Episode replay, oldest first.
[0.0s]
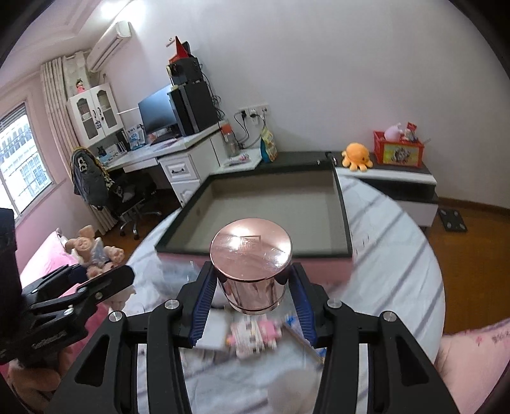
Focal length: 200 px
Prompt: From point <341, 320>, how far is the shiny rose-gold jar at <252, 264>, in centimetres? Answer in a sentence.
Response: It's about 5.0 centimetres.

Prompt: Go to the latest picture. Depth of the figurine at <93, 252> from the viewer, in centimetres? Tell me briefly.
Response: Looks like 13.2 centimetres.

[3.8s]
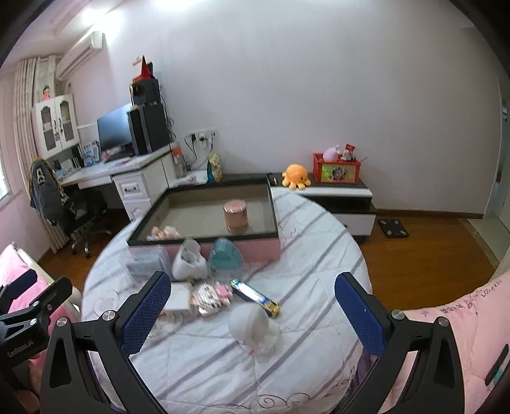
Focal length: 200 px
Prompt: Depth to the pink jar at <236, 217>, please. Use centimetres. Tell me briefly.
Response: Around 37.5 centimetres.

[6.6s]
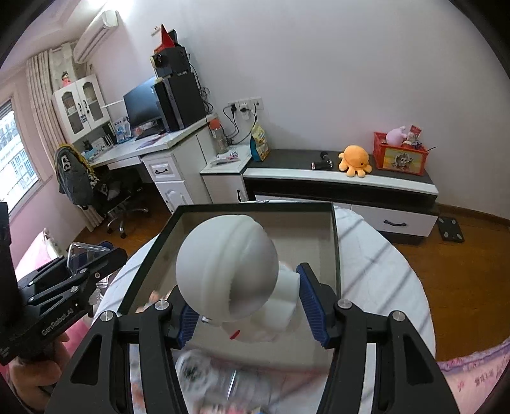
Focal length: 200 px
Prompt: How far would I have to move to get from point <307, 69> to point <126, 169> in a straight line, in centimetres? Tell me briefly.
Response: Close to 175.0 centimetres.

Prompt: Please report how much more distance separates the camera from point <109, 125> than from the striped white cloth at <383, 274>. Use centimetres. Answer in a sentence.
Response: Point <109, 125> sits 147.1 centimetres further back.

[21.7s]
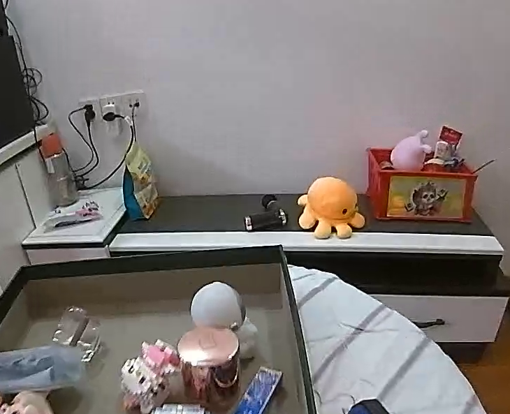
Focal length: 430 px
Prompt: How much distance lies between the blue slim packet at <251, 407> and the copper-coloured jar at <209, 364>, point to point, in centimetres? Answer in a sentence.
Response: I get 4.7 centimetres.

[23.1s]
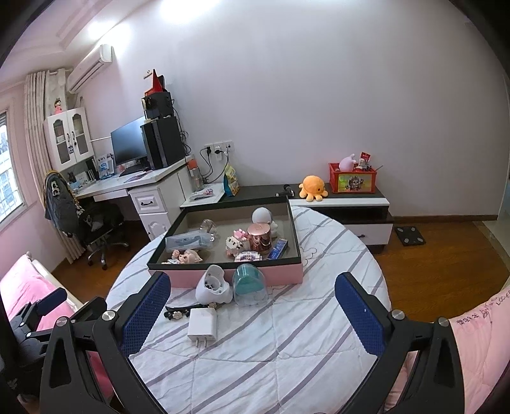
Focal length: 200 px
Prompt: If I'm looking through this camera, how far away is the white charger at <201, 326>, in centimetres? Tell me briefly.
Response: 24.6 centimetres.

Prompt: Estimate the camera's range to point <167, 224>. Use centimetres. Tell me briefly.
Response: Roughly 130.9 centimetres.

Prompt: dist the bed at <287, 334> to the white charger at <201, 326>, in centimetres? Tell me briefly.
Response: approx 12.1 centimetres

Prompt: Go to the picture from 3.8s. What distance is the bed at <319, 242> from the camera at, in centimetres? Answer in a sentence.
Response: It's 34.9 centimetres away.

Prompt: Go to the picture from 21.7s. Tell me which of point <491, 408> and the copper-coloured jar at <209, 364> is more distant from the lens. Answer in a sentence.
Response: Point <491, 408> lies farther out.

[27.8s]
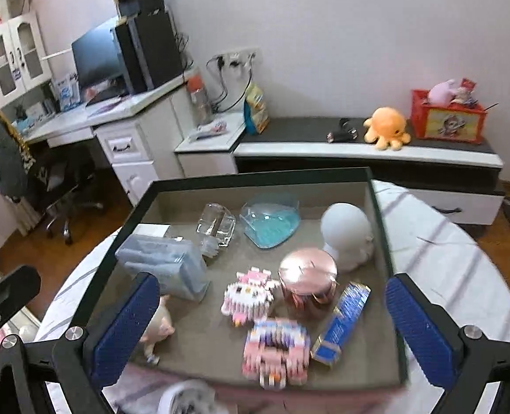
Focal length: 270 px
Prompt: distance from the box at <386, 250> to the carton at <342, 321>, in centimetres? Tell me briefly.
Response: roughly 6.9 centimetres

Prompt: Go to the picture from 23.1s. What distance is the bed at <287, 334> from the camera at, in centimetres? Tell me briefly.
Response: Somewhere near 23.5 centimetres.

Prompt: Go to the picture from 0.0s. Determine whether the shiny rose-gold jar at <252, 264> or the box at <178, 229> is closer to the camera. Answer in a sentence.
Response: The shiny rose-gold jar is nearer the lens.

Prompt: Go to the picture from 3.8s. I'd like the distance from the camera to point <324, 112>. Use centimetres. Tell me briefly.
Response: About 122.6 centimetres.

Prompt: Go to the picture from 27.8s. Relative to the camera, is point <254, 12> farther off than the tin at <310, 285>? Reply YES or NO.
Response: YES

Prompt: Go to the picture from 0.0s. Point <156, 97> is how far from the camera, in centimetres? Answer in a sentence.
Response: That's 131.4 centimetres.

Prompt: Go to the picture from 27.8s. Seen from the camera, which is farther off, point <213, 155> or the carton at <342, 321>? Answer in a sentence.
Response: I'd go with point <213, 155>.

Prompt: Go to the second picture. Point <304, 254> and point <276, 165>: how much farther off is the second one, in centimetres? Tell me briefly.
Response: Looks like 117.8 centimetres.

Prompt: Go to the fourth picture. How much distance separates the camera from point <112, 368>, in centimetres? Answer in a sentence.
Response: Its depth is about 34.4 centimetres.

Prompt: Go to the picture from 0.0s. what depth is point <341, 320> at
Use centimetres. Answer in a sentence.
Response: The camera is 6.1 centimetres from point <341, 320>.

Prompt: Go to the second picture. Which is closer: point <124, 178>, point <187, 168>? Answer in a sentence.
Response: The closer one is point <124, 178>.

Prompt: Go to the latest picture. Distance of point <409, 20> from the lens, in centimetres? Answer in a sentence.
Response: I'd say 82.9 centimetres.

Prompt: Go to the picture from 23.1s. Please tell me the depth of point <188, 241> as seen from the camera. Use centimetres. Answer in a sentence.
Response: I'd estimate 39.0 centimetres.

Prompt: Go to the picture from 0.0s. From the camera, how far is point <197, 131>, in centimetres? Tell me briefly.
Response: 122.9 centimetres, roughly.

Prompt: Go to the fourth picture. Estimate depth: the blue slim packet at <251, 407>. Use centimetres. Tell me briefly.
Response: Close to 28.5 centimetres.

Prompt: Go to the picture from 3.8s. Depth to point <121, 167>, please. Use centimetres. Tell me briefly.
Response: Roughly 109.4 centimetres from the viewpoint.

